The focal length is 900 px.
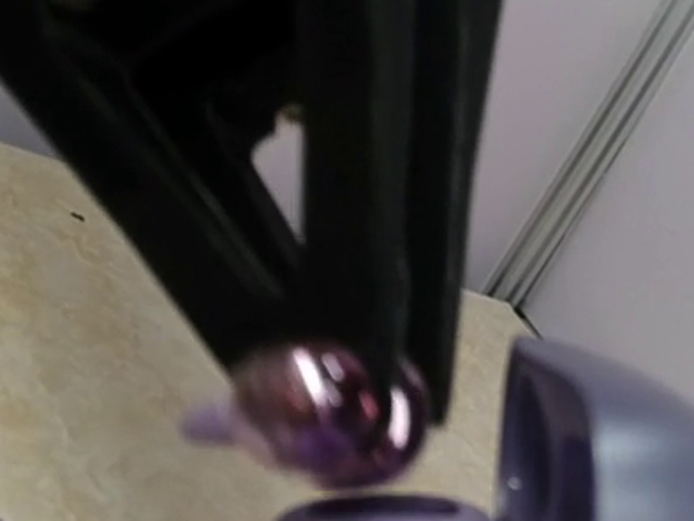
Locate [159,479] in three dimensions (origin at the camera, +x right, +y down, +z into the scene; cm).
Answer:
(-9.2, 10.7, 43.0)

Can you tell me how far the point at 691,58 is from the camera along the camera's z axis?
0.87m

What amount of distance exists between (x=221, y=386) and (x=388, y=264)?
0.45m

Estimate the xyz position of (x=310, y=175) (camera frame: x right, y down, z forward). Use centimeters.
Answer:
(-0.4, -0.9, 9.6)

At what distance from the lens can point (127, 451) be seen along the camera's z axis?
43.6cm

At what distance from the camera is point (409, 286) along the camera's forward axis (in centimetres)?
11.4

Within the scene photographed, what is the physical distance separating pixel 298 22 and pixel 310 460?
4.6 cm

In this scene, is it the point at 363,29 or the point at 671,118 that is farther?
the point at 671,118

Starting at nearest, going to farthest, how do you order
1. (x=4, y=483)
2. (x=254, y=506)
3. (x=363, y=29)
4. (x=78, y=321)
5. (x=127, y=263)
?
(x=363, y=29)
(x=4, y=483)
(x=254, y=506)
(x=78, y=321)
(x=127, y=263)

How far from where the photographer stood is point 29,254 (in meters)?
0.55

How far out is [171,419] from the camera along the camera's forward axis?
0.48 meters

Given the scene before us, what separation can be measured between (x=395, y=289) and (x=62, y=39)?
0.05 m

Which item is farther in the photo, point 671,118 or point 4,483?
point 671,118

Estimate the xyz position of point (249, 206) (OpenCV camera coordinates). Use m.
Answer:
(-0.014, -0.008, 0.126)

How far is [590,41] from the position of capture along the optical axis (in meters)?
0.88

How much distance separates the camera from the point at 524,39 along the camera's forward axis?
33.39 inches

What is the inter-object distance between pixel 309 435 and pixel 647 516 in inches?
1.39

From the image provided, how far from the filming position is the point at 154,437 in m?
0.46

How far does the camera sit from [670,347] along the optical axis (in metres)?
0.81

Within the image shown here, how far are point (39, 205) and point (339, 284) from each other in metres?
0.56

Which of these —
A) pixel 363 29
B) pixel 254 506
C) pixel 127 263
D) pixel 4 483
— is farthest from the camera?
pixel 127 263

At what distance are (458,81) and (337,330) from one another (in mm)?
44

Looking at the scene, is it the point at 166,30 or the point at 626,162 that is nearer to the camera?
the point at 166,30
